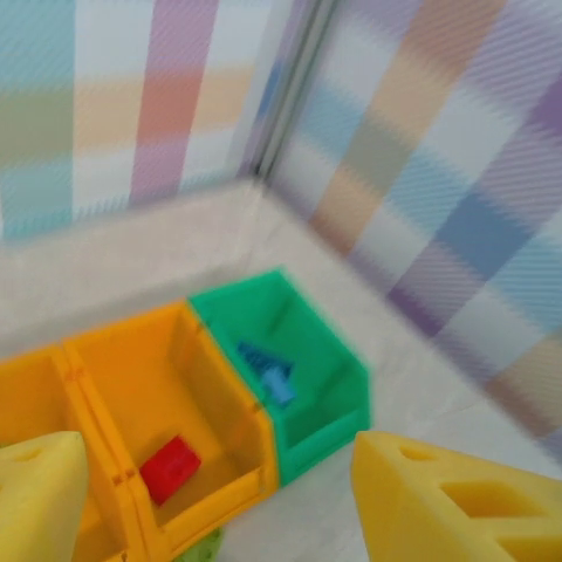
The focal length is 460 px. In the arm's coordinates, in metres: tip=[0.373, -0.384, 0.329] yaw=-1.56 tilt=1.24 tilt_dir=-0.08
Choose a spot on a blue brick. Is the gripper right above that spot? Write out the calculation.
Blue brick: at (269, 372)
Where the gripper would land: below the image
Gap right in the image ≈ 0.113 m
Gap up in the image ≈ 0.192 m
Image right, in the arm's axes = (cos(yaw), sin(yaw)) = (cos(-1.56), sin(-1.56)) = (0.011, -1.000)
Image up, in the arm's axes = (-sin(yaw), cos(yaw)) = (1.000, 0.011)
Move = gap right × image right + gap up × image up = 0.113 × (0.011, -1.000) + 0.192 × (1.000, 0.011) = (0.193, -0.111) m
Target = tip + move = (0.373, -0.384) + (0.193, -0.111) = (0.566, -0.495) m
Length of the move = √(0.193² + (-0.111)²) = 0.223 m
Lined up (within 0.02 m)? 0.223 ≥ 0.02, so no
